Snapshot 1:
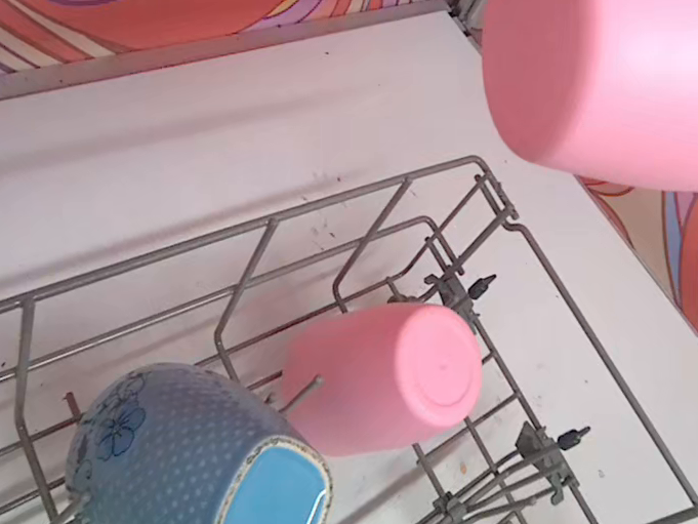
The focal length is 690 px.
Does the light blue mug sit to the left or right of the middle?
Left

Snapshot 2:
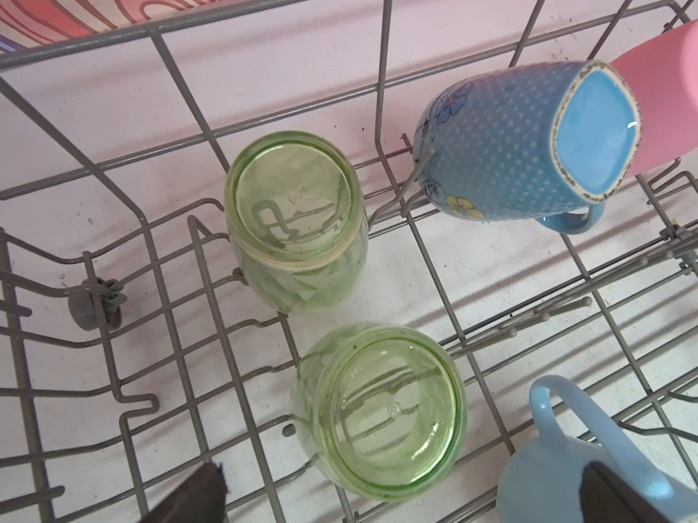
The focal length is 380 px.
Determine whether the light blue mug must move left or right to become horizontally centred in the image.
Left

